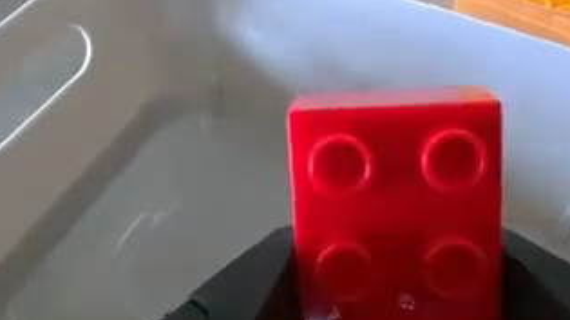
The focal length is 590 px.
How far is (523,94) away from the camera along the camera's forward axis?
16.6 cm

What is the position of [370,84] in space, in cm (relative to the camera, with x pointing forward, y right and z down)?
(19.5, 2.9, -2.6)

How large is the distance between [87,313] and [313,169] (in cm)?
13.6

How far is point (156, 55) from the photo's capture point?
22.1 centimetres

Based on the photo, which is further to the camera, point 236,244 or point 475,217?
point 236,244

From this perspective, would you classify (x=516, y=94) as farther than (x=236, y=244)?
No

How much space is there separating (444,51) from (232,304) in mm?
121

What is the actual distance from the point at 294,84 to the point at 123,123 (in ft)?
0.215

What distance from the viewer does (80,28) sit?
192 millimetres

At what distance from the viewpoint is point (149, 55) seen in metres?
0.219

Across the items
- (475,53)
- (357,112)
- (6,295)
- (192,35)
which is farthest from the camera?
(192,35)

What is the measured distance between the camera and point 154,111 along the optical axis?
23.6cm

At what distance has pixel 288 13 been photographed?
7.57 inches

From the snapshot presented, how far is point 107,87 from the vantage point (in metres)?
0.211

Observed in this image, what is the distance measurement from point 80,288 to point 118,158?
51 millimetres

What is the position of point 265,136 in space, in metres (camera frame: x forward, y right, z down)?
(0.233, -0.007, -0.009)

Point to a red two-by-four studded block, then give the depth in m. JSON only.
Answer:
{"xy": [397, 188], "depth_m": 0.087}

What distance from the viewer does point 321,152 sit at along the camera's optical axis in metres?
0.087
